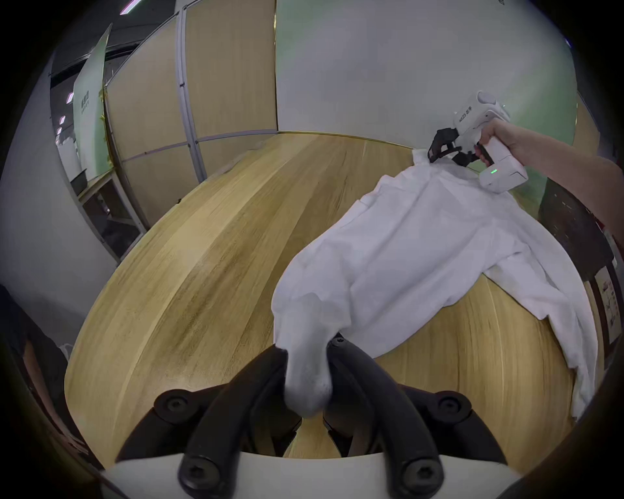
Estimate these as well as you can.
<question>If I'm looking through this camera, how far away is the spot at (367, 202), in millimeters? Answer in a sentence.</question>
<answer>The camera depth at the spot at (367, 202) is 213 mm.</answer>
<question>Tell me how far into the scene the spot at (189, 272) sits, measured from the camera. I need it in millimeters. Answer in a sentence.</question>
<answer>The depth of the spot at (189, 272) is 157 mm.</answer>
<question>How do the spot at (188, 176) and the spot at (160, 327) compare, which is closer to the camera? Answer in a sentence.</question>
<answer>The nearer to the camera, of the spot at (188, 176) and the spot at (160, 327), is the spot at (160, 327).</answer>
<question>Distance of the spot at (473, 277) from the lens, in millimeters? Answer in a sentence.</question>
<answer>From where the picture was taken, the spot at (473, 277) is about 142 mm away.</answer>
